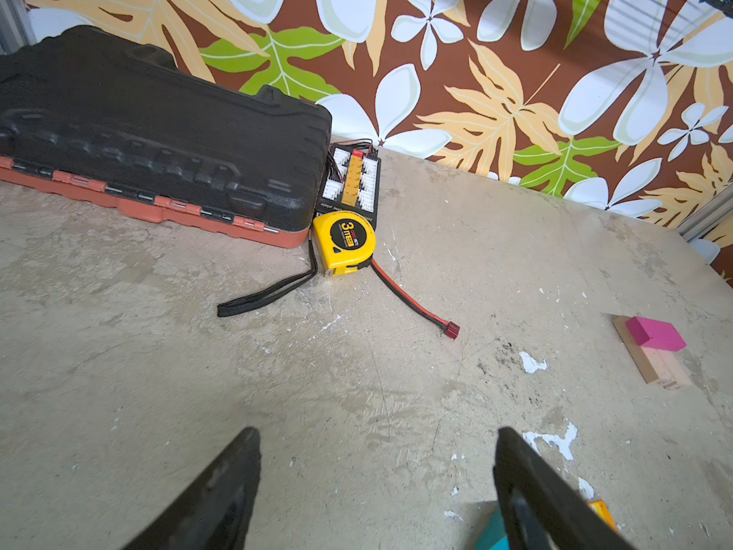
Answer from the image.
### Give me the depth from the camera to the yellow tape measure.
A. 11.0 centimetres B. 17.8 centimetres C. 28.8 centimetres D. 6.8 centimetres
C.

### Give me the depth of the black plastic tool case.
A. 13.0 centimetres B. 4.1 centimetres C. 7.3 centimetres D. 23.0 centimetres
D.

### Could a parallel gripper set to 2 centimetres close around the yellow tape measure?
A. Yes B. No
B.

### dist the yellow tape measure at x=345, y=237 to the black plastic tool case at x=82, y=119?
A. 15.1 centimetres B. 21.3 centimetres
B.

